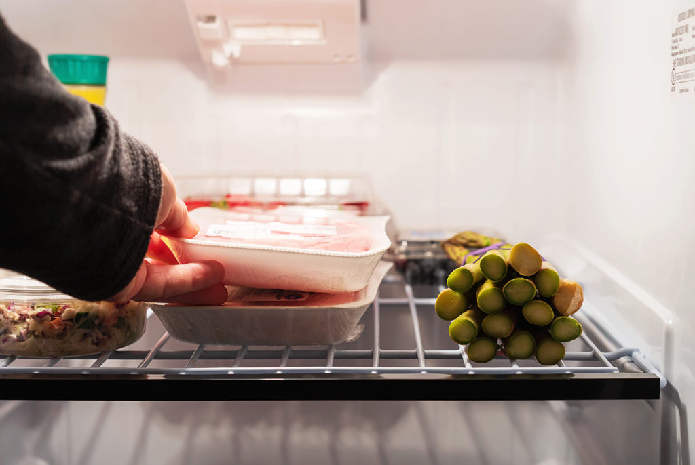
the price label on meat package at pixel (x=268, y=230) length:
0.093 meters
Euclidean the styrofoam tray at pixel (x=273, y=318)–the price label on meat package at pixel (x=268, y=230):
0.069 meters
